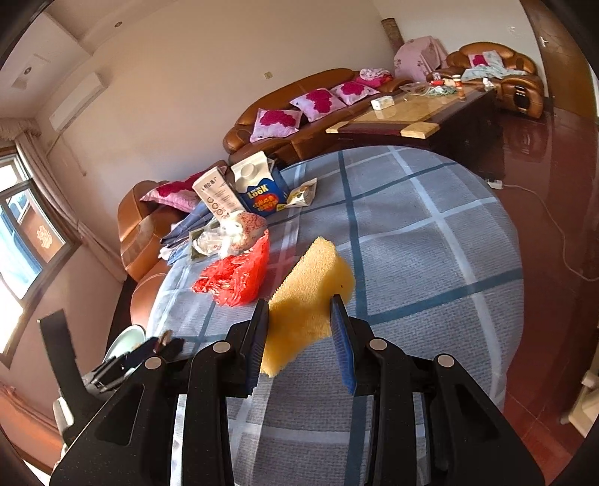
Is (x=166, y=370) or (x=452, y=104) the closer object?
(x=166, y=370)

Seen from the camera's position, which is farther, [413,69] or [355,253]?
[413,69]

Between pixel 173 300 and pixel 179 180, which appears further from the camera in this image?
pixel 179 180

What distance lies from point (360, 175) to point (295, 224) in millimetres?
144

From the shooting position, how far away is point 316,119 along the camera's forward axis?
209.0cm

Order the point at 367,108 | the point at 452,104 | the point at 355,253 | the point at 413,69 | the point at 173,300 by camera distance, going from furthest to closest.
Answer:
the point at 413,69, the point at 367,108, the point at 452,104, the point at 173,300, the point at 355,253

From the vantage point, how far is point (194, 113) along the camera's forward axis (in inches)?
85.44

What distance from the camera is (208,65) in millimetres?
1966

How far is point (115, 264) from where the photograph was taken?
6.965ft

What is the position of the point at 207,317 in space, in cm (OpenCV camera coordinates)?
(-12.4, 10.1, 29.6)

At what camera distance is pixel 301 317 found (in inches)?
4.52

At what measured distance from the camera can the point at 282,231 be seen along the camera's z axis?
1.207 ft

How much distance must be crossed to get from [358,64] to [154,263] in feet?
11.837

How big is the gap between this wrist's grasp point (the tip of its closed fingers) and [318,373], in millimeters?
85

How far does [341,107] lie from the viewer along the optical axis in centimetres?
209.6

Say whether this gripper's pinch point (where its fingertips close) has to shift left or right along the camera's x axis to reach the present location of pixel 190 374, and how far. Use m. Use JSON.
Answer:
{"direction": "left", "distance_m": 0.034}

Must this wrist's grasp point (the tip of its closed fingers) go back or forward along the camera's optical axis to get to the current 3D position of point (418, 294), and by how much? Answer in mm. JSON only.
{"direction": "forward", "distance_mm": 52}

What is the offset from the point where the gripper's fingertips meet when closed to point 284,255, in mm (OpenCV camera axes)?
(-18, -23, 191)

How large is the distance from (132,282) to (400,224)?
291.7 cm

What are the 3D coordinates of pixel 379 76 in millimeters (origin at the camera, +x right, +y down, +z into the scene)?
(983, -2019, 2074)

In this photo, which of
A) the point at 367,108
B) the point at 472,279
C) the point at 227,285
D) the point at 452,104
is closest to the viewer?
the point at 472,279

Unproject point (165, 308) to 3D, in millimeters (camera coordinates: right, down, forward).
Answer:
(-230, 111, 350)

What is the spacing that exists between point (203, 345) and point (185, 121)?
2.722m

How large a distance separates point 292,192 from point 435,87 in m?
1.589

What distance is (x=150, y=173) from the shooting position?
2.212 metres

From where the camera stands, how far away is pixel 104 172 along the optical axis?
1915 mm

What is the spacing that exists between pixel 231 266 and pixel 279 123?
6.829ft
